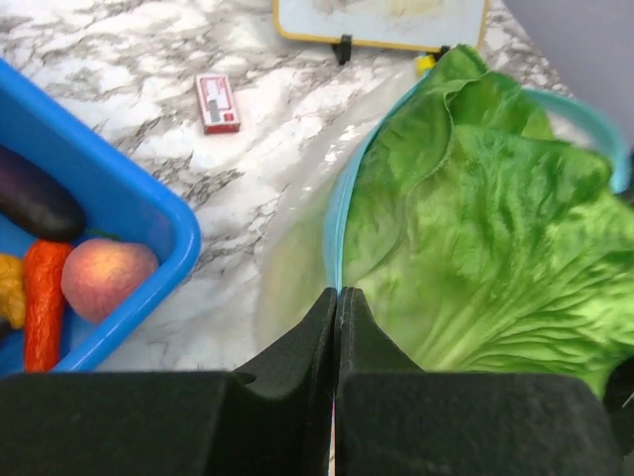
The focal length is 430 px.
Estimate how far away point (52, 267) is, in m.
0.348
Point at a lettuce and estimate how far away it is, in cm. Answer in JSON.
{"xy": [498, 250], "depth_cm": 15.7}
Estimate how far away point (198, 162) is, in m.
0.461
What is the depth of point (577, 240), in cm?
15.7
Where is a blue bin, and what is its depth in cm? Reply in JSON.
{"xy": [134, 208], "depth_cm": 33.2}
